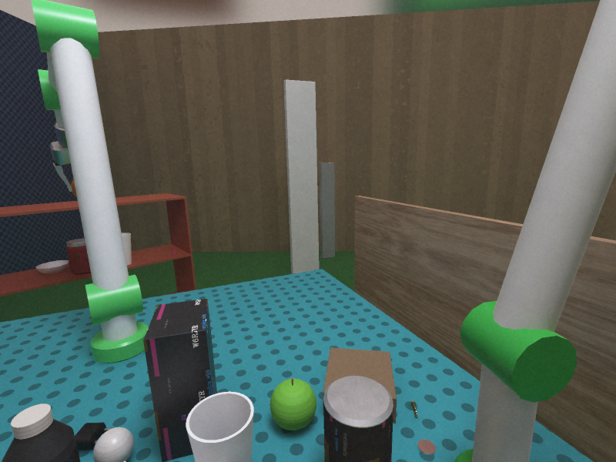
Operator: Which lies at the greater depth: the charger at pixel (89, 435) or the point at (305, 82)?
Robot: point at (305, 82)
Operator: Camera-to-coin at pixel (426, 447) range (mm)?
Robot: 404
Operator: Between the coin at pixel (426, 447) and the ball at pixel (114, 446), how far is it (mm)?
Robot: 378
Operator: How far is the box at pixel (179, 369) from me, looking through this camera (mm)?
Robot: 377
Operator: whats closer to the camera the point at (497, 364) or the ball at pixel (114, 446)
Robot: point at (497, 364)
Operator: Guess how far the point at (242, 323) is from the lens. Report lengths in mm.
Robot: 731
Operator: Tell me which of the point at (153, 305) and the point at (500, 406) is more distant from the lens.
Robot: point at (153, 305)
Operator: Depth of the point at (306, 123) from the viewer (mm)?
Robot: 1834
